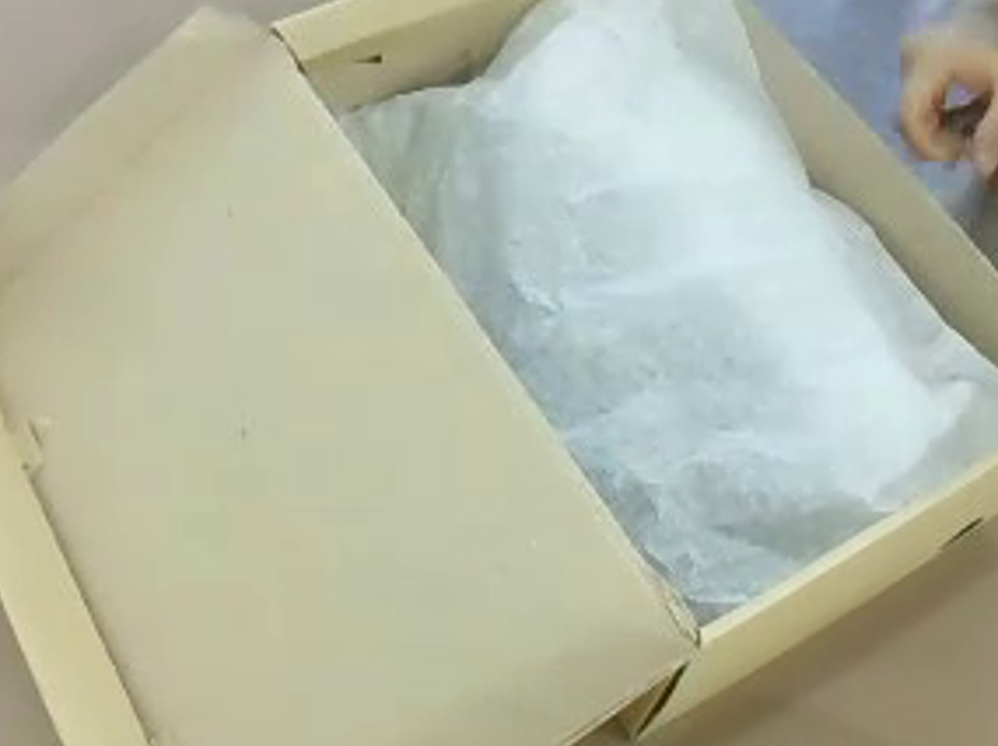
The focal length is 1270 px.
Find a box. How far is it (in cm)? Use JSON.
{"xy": [320, 593], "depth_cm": 47.8}
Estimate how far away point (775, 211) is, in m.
0.50
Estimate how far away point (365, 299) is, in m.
0.49
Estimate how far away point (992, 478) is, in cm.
46.1
